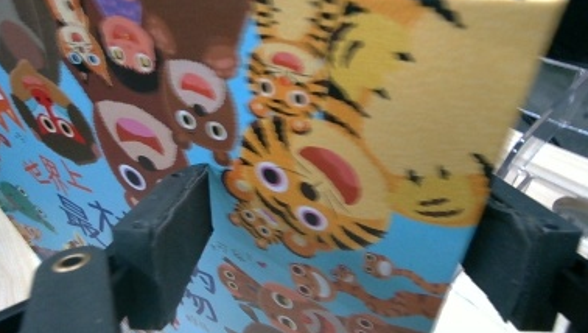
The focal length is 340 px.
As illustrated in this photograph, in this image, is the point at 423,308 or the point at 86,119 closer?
the point at 423,308

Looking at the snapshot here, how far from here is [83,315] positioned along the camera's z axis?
5.1 centimetres

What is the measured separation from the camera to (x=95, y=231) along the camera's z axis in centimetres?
18.7

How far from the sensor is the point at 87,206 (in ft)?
0.57

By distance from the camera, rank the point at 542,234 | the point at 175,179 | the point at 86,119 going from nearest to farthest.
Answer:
the point at 542,234 < the point at 175,179 < the point at 86,119

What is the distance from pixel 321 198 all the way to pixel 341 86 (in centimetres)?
2.9

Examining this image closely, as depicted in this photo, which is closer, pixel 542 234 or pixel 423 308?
pixel 542 234

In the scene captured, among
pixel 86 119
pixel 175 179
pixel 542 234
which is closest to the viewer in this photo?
pixel 542 234

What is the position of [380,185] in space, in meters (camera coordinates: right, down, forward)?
(0.019, 0.004, 0.073)

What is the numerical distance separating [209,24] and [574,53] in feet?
6.18

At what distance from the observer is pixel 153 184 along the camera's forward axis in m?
0.12

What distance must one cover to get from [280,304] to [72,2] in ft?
0.37

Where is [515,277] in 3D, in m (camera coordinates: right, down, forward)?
(0.045, 0.023, 0.068)

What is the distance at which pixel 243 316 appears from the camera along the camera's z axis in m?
0.15

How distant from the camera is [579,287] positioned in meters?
0.06

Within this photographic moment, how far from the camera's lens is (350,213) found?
0.08 metres

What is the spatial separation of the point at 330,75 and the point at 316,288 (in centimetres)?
6.6

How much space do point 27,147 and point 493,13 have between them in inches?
8.21

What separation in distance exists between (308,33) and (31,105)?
139 mm

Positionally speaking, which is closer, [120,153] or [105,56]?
[105,56]

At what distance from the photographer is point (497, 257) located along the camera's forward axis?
7.3cm

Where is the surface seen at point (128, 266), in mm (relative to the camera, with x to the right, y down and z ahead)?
(-32, 20, 66)

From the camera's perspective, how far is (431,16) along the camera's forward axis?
0.173 ft
